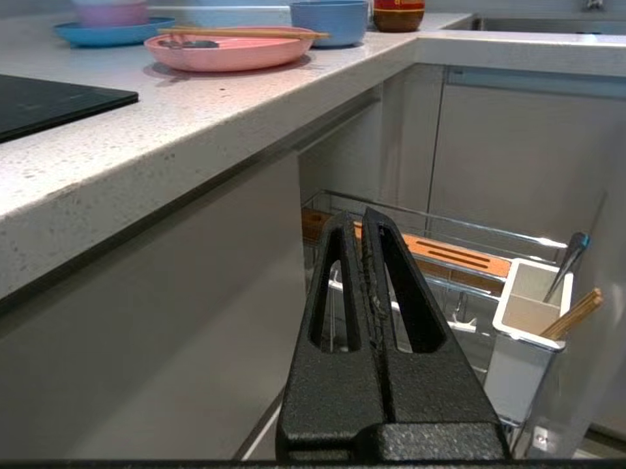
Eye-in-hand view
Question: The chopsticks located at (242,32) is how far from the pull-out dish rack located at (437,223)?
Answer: 496 mm.

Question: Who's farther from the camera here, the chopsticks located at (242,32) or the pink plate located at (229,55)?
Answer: The chopsticks.

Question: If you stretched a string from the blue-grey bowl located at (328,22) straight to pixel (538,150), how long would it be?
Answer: 390 mm.

